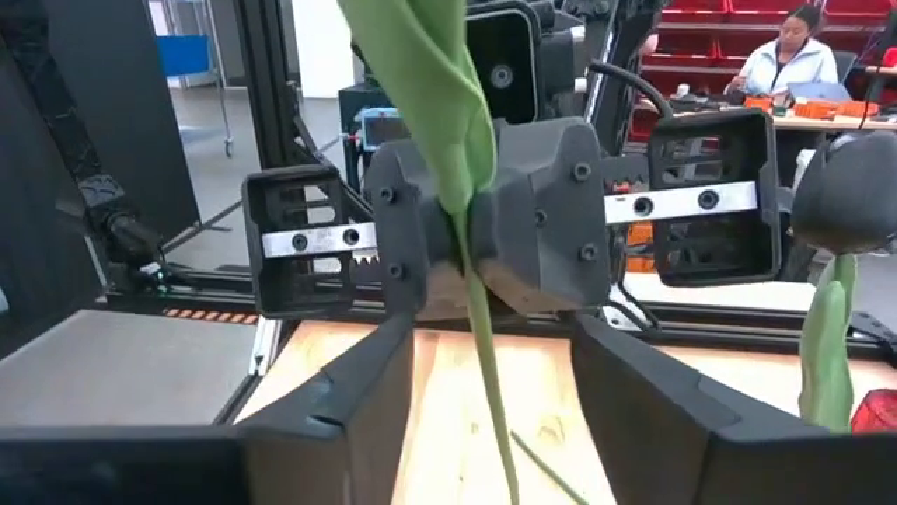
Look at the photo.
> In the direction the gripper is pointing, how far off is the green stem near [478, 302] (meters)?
Roughly 0.006 m.
